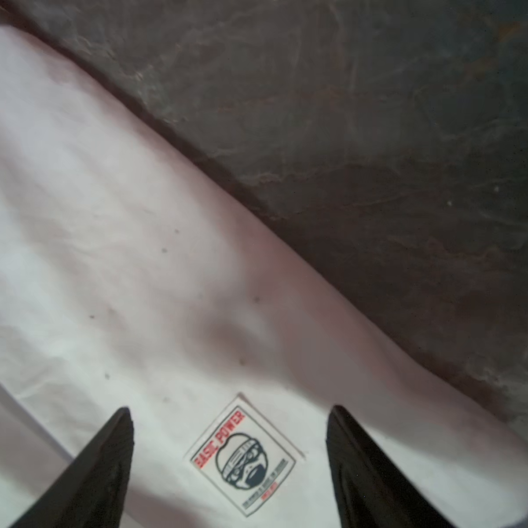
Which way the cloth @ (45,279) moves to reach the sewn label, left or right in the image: right.
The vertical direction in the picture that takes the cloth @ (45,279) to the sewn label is down.
